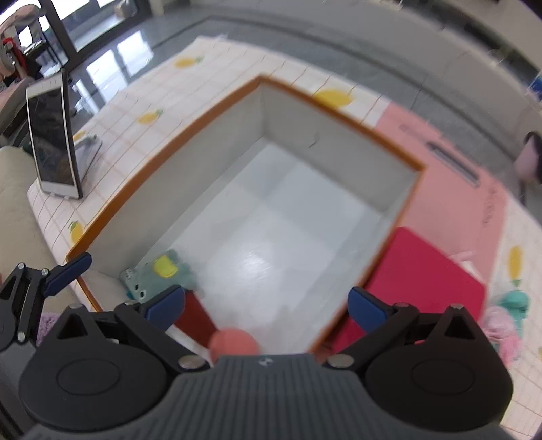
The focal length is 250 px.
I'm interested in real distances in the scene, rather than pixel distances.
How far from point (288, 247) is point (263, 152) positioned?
0.474 ft

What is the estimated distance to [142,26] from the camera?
4.881 feet

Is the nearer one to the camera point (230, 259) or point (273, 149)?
point (230, 259)

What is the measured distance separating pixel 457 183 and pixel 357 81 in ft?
3.16

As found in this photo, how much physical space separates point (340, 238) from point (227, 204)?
0.490 feet

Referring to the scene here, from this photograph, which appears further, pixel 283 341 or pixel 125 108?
pixel 125 108

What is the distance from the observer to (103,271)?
243mm

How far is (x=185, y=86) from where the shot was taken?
430mm

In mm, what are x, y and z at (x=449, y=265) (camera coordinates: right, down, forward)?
(159, 33, 178)

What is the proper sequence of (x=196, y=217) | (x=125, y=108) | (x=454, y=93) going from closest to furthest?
(x=196, y=217), (x=125, y=108), (x=454, y=93)

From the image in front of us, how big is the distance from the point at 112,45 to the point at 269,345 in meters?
2.40

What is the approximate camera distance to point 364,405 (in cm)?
4.5

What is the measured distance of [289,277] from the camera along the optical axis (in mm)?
290

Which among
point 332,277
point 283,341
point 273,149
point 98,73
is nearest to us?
point 283,341

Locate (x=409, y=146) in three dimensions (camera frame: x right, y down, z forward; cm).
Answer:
(23.5, -13.5, 35.9)

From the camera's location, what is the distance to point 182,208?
311 mm

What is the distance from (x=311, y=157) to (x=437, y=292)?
0.23 meters

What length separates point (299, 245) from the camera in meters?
0.30

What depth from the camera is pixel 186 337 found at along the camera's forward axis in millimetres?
256

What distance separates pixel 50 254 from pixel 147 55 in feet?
5.17

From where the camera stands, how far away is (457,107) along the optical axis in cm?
98.4

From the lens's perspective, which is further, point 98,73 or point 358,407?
point 98,73

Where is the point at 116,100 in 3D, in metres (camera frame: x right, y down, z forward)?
(-0.334, -0.282, 0.438)
